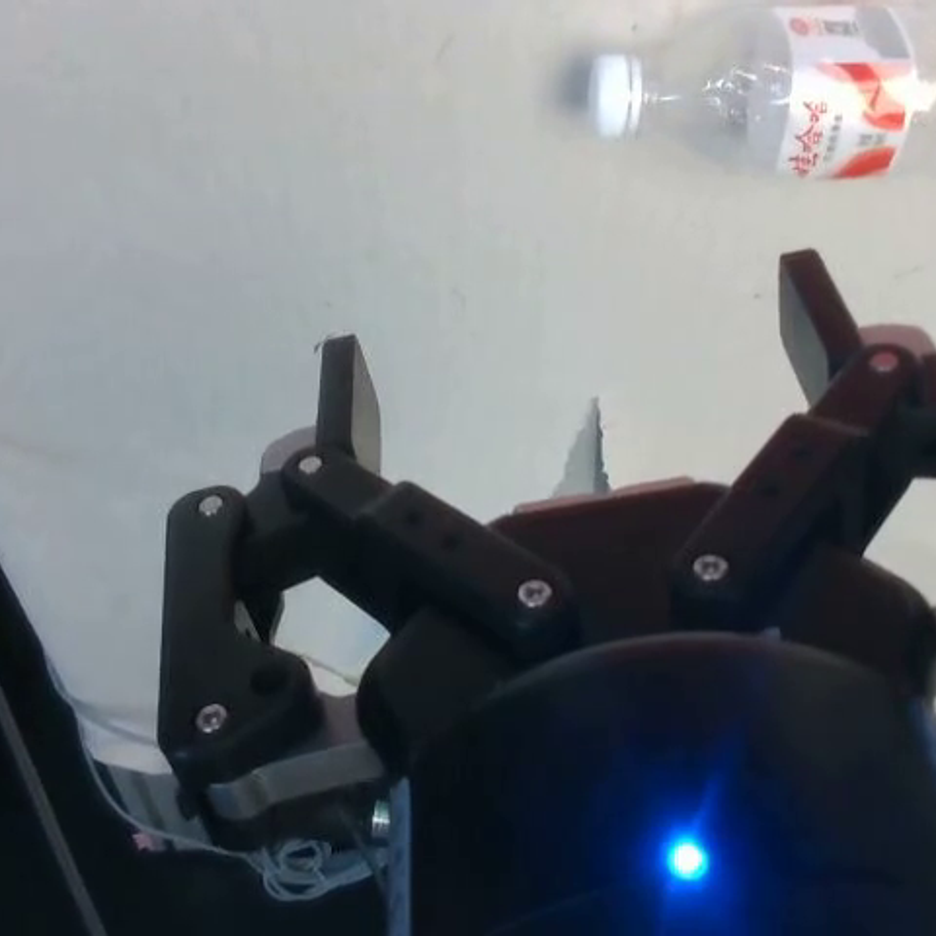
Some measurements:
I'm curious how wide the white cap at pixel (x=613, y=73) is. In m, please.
0.02 meters
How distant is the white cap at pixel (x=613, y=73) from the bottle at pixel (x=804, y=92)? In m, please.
0.07 meters
